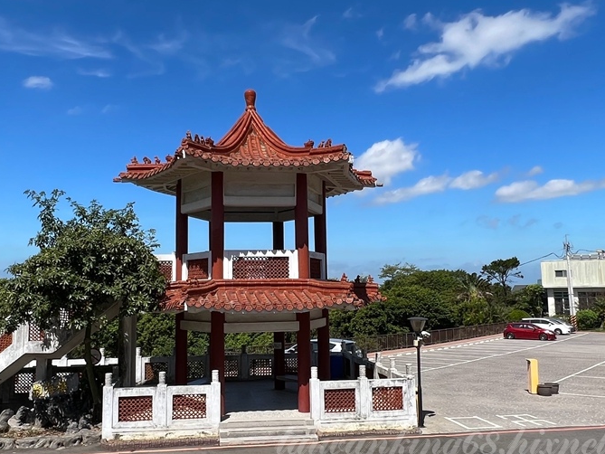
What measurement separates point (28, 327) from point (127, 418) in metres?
3.78

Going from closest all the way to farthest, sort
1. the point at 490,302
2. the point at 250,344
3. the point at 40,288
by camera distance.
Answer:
the point at 40,288
the point at 250,344
the point at 490,302

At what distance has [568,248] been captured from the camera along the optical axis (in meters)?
58.4

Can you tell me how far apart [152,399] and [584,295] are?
191ft

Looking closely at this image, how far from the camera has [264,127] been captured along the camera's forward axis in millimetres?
14278

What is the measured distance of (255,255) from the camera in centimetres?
1298

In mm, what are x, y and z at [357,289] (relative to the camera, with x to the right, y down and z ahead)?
(1440, 1677, 14405)

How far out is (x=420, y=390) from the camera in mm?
14127

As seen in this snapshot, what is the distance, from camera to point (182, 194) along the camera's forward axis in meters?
14.2

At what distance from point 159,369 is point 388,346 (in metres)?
21.8

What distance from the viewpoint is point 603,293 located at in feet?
193

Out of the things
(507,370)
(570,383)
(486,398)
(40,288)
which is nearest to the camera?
(40,288)

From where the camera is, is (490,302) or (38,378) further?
(490,302)

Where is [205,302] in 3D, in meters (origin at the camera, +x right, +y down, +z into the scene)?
(-2.17, 1.68, 11.75)

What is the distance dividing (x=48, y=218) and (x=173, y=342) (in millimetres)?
20440

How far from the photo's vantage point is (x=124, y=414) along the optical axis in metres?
11.7

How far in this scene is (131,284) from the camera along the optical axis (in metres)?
12.1

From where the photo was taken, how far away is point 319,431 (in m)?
12.4

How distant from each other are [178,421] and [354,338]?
27.2 m

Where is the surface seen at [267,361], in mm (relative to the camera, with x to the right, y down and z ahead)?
(-1304, 4867, 19287)

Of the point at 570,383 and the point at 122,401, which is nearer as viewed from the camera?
the point at 122,401

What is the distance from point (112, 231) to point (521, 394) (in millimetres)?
15062
